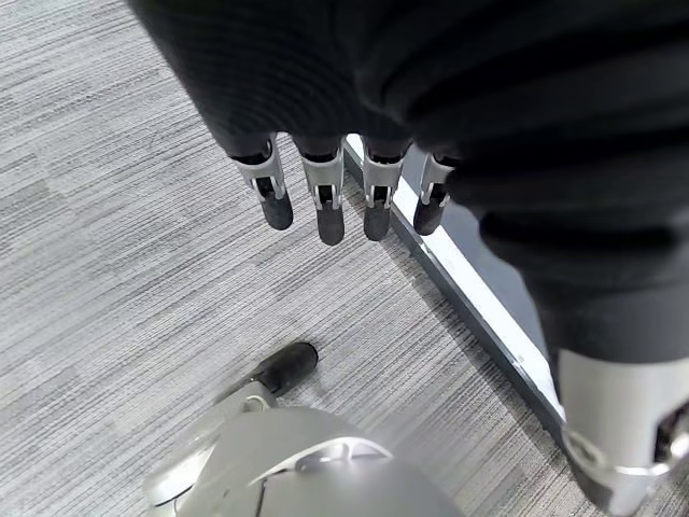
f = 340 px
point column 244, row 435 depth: 21 centimetres
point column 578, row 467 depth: 8 centimetres
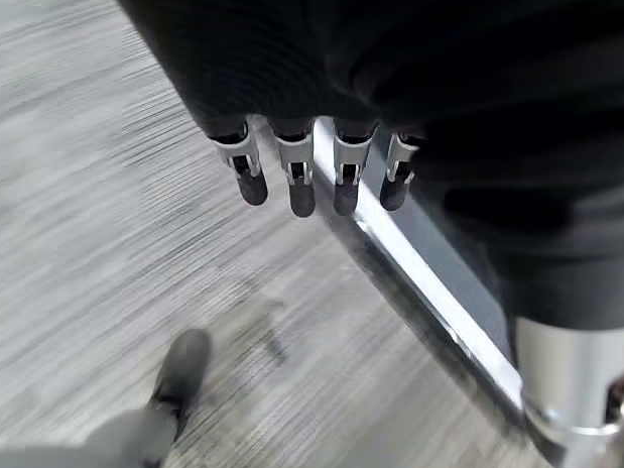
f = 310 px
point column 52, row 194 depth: 52 centimetres
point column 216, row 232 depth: 56 centimetres
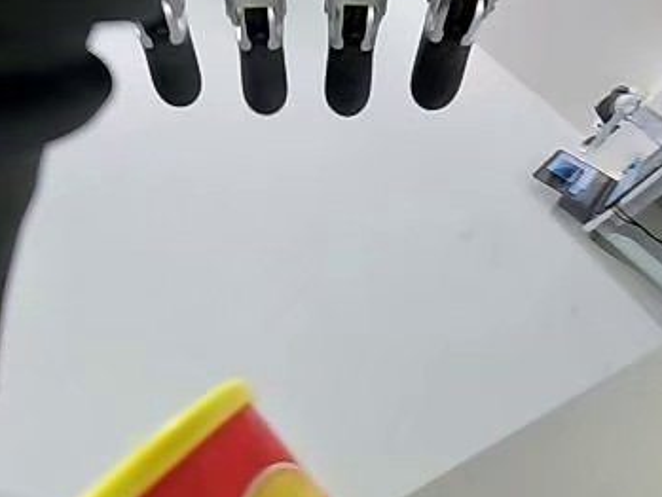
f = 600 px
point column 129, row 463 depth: 9 centimetres
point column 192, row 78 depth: 19 centimetres
